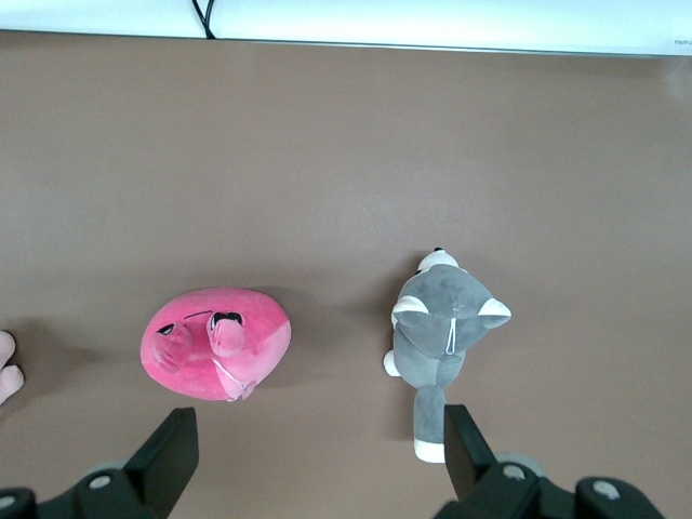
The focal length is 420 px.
Estimate depth: the surface at (673, 140). Answer in inches. Digits only. 25
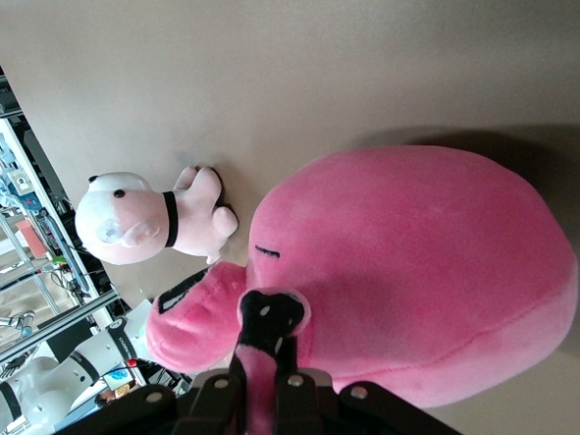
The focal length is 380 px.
Estimate depth: the surface at (244, 99). Answer in inches. Digits only. 15
